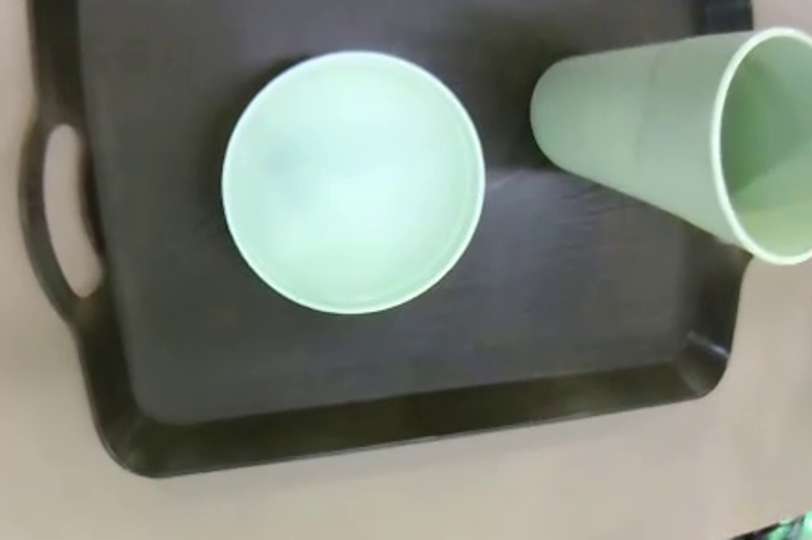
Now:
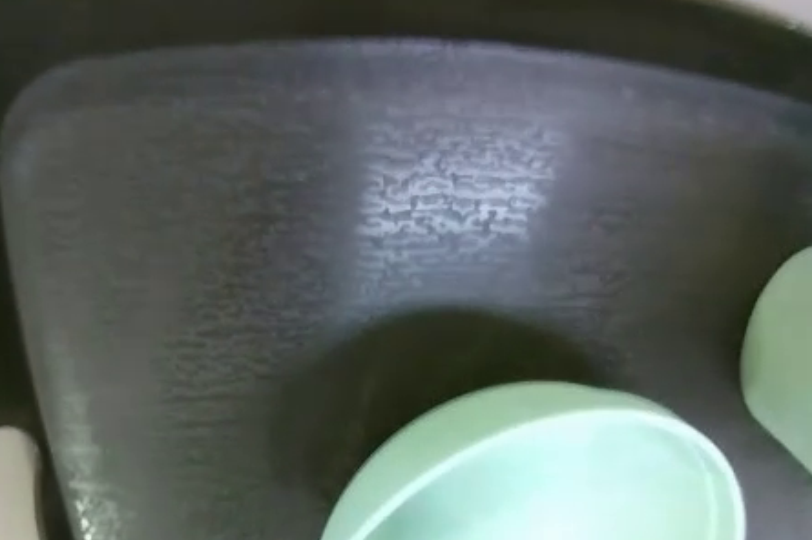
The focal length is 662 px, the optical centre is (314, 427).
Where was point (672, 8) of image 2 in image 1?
out of view
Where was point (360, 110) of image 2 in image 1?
out of view
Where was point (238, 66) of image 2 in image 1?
out of view
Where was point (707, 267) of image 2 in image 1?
[433, 30]
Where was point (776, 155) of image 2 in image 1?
out of view
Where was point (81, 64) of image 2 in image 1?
out of view
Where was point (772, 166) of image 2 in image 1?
out of view
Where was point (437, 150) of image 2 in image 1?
out of view
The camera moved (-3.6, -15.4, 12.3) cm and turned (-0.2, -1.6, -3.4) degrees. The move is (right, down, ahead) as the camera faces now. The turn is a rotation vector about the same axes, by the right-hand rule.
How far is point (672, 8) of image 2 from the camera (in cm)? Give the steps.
Match in image 1: out of view, so can't triangulate
Depth: about 12.9 cm
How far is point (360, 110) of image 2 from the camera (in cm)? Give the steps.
Match in image 1: out of view, so can't triangulate
Depth: about 13.3 cm
